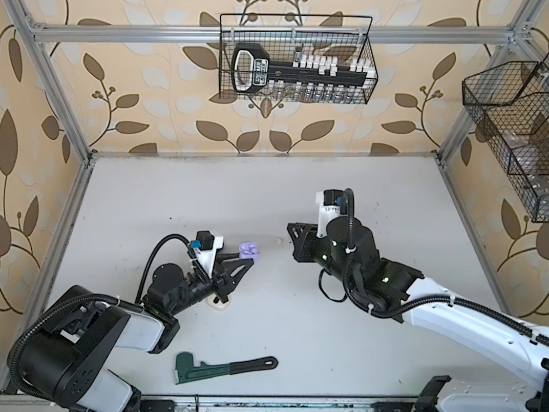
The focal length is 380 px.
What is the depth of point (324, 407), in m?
0.774
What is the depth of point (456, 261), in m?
0.984
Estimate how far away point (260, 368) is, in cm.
81.7
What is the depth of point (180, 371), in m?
0.799
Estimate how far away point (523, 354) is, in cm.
44.0
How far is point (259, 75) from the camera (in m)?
0.861
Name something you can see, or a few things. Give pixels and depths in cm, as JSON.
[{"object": "back wire basket", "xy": [293, 59], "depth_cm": 82.6}, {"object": "green pipe wrench", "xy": [184, 371], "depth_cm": 80.0}, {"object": "side wire basket", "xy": [538, 129], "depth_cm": 82.7}]
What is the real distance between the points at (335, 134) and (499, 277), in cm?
60.0
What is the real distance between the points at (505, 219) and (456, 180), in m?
0.241
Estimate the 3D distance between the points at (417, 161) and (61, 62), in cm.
110.1
